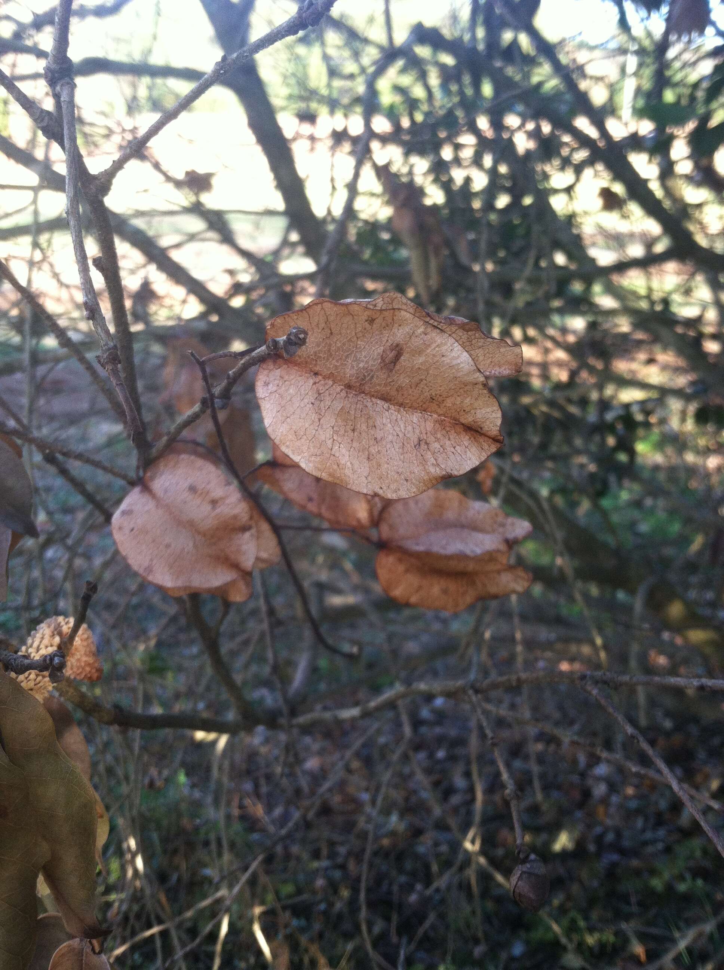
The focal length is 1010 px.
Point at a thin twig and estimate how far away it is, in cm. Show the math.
Location: (83, 265)
Endpoints: (60, 5), (134, 439)
Apparent size = √((134 − 60)² + (439 − 5)²) = 440 px
Real size ≈ 11.5 cm
Depth = focal length × real size / apparent size = 1010 × 11.5 / 440 = 26.4 cm
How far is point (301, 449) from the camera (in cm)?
25.7
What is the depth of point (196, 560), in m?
0.31
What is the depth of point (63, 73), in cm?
28.6
